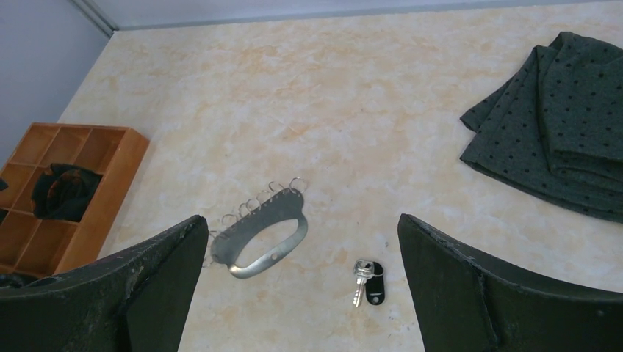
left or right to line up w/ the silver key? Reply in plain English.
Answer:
Right for the silver key.
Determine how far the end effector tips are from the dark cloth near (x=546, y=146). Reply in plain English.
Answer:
35 cm in a straight line.
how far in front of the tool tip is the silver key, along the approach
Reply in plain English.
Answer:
About 8 cm along the axis.
